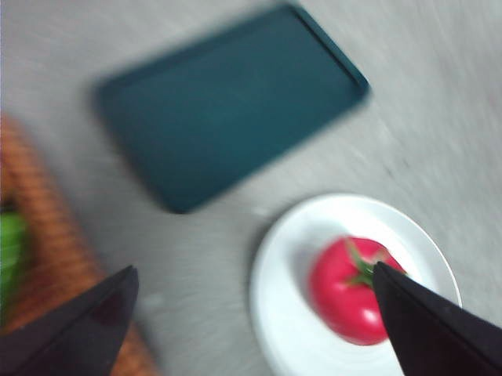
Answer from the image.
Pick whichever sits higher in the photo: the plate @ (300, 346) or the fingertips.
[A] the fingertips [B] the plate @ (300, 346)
[A]
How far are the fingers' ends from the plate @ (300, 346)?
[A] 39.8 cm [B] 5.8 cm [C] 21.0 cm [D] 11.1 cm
[C]
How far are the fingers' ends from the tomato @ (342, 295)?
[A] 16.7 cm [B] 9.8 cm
[A]
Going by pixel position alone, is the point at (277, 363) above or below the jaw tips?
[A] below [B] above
[A]
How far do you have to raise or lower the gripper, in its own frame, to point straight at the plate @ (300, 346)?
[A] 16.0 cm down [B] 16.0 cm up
[A]
